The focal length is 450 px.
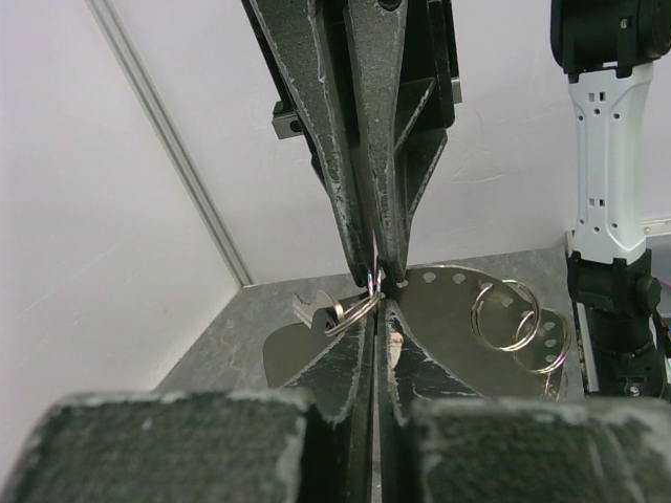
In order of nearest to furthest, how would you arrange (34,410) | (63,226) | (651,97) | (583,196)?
(583,196) → (651,97) → (34,410) → (63,226)

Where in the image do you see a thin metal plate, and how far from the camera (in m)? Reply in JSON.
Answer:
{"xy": [456, 320], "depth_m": 0.159}

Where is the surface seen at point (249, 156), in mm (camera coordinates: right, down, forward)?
(-172, -192, 942)

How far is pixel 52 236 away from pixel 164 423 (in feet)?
2.756

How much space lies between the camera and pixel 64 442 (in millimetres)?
34

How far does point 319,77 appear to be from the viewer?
13.1 centimetres

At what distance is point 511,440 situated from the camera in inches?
1.19

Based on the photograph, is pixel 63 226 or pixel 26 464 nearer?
pixel 26 464

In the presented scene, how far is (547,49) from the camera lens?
65.3cm

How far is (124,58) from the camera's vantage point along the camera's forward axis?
898 millimetres

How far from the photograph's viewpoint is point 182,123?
0.953m

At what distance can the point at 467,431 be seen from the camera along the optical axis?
31mm

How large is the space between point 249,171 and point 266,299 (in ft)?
0.888

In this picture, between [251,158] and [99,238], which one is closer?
[99,238]

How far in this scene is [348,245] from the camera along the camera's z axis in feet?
0.420

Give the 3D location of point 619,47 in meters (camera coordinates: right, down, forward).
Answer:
(0.242, -0.175, 0.362)

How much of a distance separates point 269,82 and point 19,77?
1.248 ft

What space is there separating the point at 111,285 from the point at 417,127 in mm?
786
